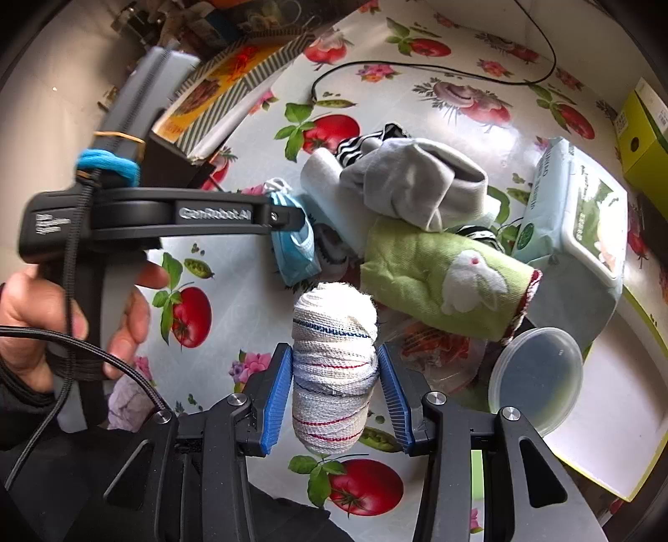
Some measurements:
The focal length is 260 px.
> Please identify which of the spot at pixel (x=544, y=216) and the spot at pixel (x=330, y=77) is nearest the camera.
the spot at pixel (x=544, y=216)
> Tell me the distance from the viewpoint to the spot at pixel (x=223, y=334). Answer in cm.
23.6 cm
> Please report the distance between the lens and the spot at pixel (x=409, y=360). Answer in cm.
17.7 cm
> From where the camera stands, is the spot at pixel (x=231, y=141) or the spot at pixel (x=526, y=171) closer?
the spot at pixel (x=526, y=171)
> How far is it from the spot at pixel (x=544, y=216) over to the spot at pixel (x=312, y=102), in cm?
29.0 cm
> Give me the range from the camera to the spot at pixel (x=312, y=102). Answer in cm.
27.0 cm
